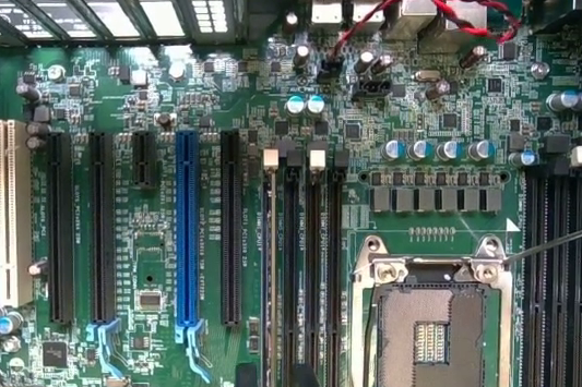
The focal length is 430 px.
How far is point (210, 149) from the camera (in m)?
0.21
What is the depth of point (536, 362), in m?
0.20
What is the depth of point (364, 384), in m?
0.21
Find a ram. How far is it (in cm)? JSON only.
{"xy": [272, 277], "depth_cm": 20.6}
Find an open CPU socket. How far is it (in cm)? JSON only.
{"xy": [435, 341], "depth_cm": 20.5}
